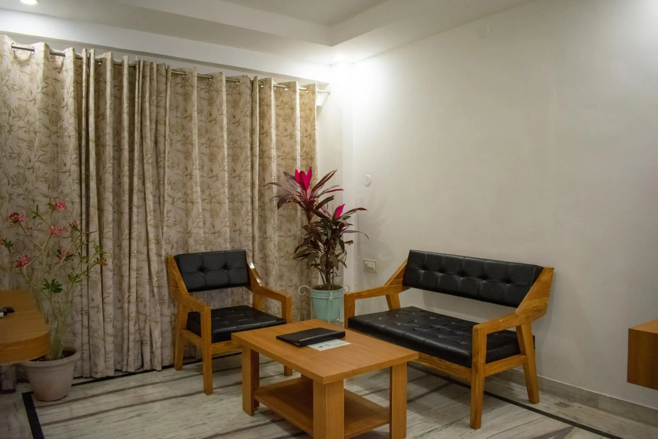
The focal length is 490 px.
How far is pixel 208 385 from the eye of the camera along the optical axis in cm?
332

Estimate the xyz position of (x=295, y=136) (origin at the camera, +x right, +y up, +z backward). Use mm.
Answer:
(-313, 778, -4637)

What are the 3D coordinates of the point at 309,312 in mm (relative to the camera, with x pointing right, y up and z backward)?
(-190, -907, -4816)

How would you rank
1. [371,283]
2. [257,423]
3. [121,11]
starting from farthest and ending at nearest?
[371,283] > [121,11] > [257,423]

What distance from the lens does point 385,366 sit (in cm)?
257

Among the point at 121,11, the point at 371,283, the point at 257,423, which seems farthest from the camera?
the point at 371,283

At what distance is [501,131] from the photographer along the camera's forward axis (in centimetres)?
350

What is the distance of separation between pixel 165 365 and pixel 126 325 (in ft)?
1.51

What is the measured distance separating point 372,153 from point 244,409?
2.53m

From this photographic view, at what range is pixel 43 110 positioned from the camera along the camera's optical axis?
348 centimetres

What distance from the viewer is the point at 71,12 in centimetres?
345

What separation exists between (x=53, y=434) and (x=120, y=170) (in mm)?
1875

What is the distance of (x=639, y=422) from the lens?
2807 mm

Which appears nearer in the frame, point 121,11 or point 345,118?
point 121,11

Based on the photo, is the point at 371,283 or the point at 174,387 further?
the point at 371,283

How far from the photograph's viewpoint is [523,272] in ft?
10.5

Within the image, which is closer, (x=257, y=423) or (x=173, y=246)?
(x=257, y=423)

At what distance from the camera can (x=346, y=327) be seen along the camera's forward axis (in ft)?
11.9

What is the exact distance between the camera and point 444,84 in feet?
12.8

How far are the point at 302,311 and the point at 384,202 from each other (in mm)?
1338

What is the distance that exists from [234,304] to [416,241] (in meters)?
1.70

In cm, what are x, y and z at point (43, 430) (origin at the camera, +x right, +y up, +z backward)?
(-162, -120, -279)

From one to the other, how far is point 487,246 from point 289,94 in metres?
2.29
